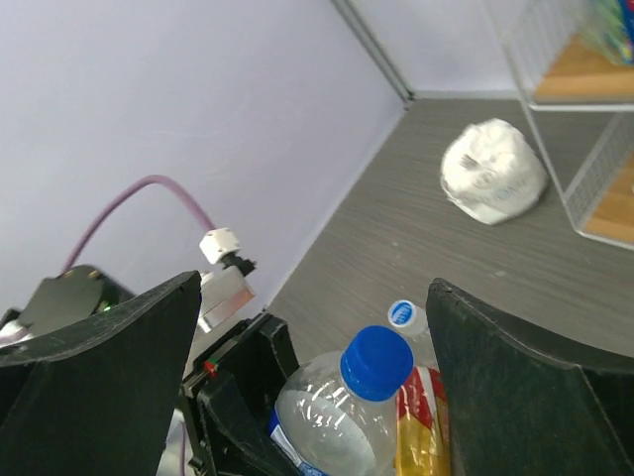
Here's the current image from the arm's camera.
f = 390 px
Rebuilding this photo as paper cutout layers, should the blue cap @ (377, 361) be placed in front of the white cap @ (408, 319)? Yes
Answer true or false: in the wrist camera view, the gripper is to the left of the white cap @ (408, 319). True
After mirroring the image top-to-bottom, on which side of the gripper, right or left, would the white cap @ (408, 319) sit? Right
